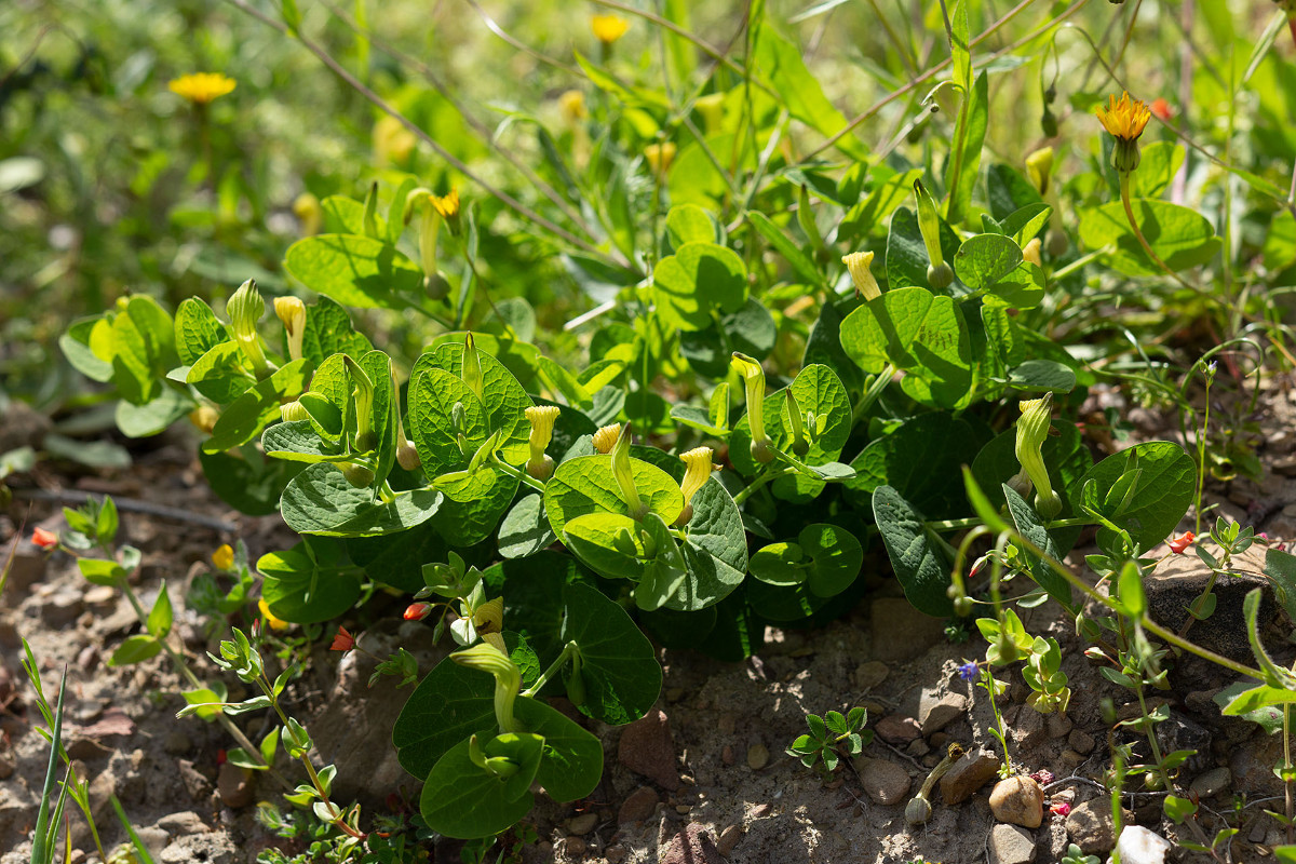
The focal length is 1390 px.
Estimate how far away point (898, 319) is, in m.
0.547
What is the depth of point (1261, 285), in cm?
69.4
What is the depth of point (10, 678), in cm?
64.6
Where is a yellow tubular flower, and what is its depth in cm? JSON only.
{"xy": [1035, 455], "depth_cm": 51.1}
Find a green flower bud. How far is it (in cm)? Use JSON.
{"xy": [499, 671], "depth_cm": 48.3}
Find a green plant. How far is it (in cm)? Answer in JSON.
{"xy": [832, 740], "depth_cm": 54.9}
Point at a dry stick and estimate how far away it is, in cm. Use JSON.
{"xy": [132, 507], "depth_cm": 73.2}
